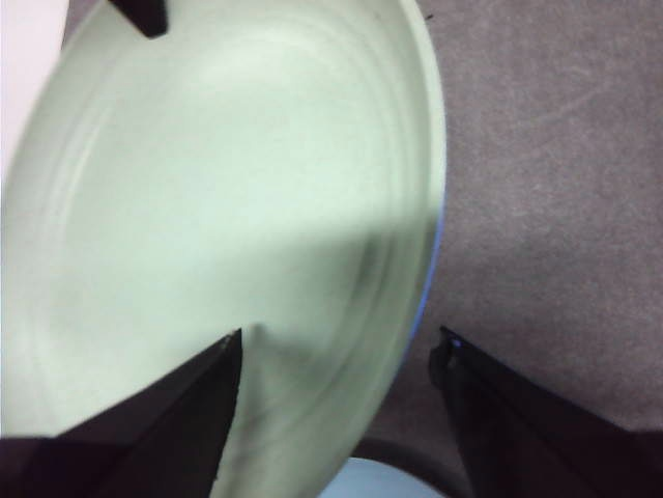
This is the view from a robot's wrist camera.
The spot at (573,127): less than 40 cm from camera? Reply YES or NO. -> YES
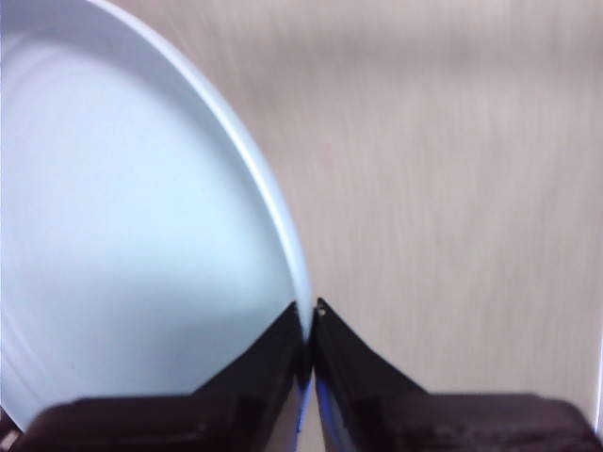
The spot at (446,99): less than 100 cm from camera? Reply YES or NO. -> YES
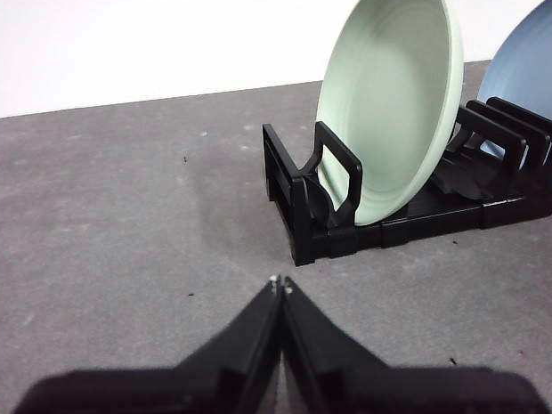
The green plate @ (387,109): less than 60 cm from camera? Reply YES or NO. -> YES
